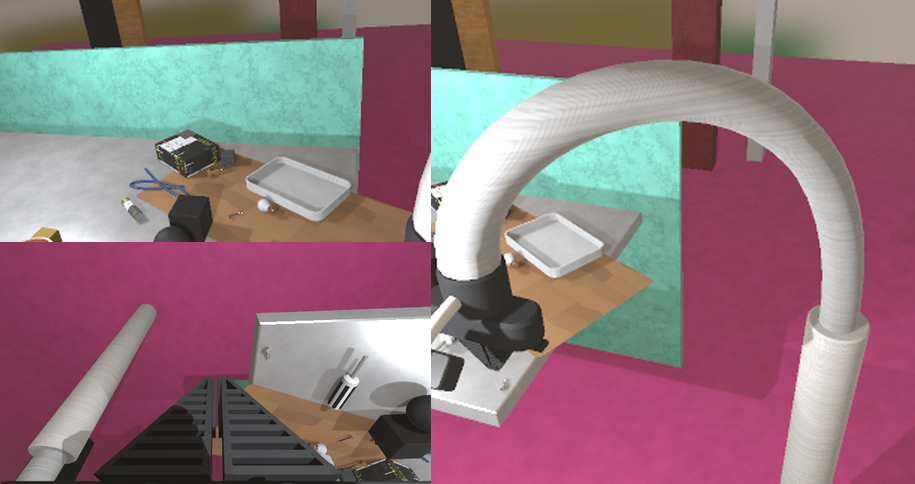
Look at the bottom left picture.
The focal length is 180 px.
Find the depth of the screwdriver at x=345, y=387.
0.263 m
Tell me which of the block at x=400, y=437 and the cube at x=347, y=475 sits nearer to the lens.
The block
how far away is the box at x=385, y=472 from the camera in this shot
0.436 m
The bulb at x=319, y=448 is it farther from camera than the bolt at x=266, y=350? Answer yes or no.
Yes
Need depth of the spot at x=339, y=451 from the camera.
0.424 m
